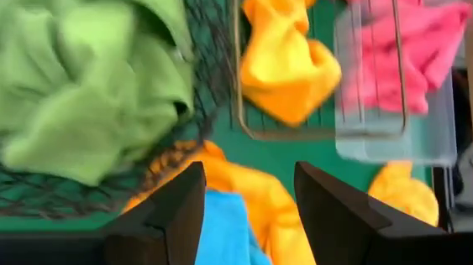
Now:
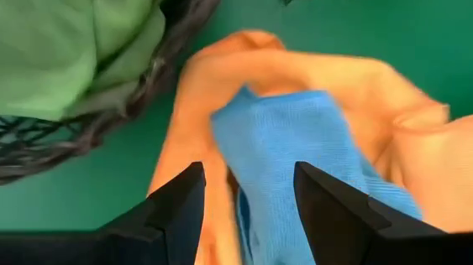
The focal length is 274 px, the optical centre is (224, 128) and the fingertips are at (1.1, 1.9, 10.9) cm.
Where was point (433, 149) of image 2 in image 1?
[288, 237]
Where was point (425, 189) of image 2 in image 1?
[280, 261]
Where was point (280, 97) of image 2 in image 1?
[216, 193]
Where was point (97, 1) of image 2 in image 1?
[133, 125]
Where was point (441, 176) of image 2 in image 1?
[289, 254]
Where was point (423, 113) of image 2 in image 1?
[288, 215]
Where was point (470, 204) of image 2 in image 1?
out of view
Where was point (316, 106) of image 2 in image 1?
[233, 203]
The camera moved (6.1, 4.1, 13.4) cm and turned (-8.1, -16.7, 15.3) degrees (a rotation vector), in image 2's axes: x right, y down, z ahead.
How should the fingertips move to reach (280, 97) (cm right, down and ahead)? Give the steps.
Match in image 1: (216, 193)
Lens distortion: small
Corrected for the turn = (216, 193) rotated by (8.1, 16.7, -15.3) degrees = (309, 144)
Disparity in y = 144 - 97 = 47 px
Pixels from centre = 144 - 128 = 16 px
Depth = (focal length · move down - pixels from centre · move ahead) / disparity = (274 · 4.1 - 16 · 13.4) / 47 = (1123.4 - 214.4) / 47 = 909 / 47 = 19.3 cm
Right of the camera = (x - centre x) · depth / focal length = (280 - 224) · 19.3 / 274 = 3.9 cm
Down from the camera = (y - centre y) · depth / focal length = (97 - 128) · 19.3 / 274 = -2.2 cm
Offset = (right, down, depth) - fingertips = (3.9, -2.2, 19.3) - (1.1, 1.9, 10.9) = (2.8, -4.1, 8.4) cm
If I closed now, would that point be between the fingertips? no
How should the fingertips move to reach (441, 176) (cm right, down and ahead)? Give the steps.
Match in image 1: (289, 254)
Lens distortion: small, but the parallax is too slight for a reliable depth
Depth ≈ 20.3 cm
Right of the camera ≈ 16.3 cm
Down from the camera ≈ 3.6 cm
Offset = (right, down, depth) - fingertips = (16.3, 3.6, 20.3) - (1.1, 1.9, 10.9) = (15.2, 1.7, 9.4) cm
If I closed now, would that point be between the fingertips? no
